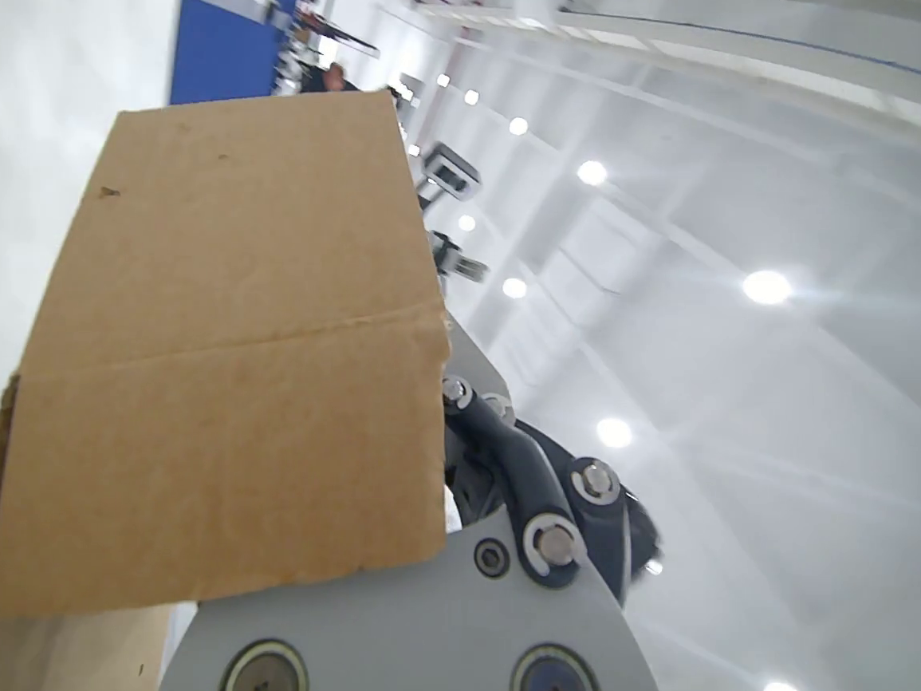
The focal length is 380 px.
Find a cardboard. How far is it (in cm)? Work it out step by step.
Pixel: (229, 416)
Edge pixels: (20, 368), (445, 333)
Apparent size = sqrt((445 - 20)**2 + (368 - 333)**2) = 426 px
Real size ~ 7.2 cm
Depth = focal length * real size / apparent size = 380 * 7.2 / 426 = 6.4 cm
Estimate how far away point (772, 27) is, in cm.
364.9
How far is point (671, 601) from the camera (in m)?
4.123
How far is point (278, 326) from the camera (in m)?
0.065
